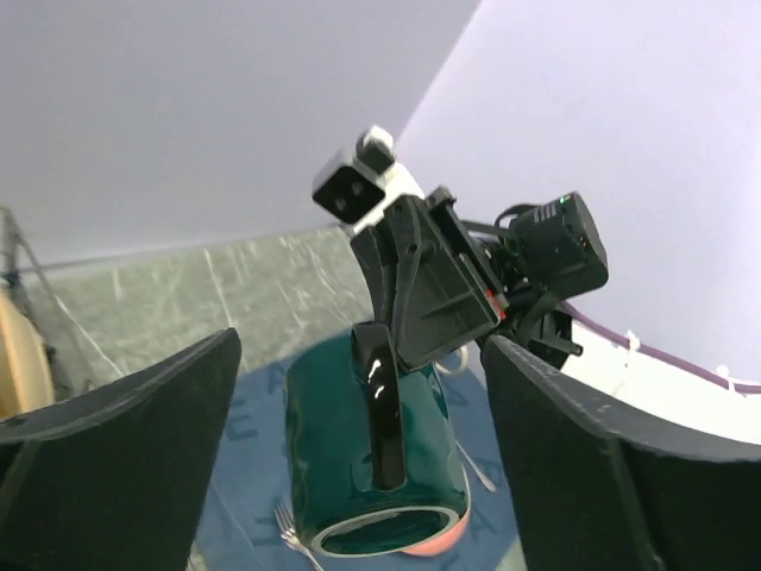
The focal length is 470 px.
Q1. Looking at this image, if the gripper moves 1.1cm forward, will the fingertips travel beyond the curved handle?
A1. no

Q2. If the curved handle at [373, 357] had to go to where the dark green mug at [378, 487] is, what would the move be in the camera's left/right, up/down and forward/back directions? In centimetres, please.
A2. 0.2 to the right, then 5.4 down, then 0.5 back

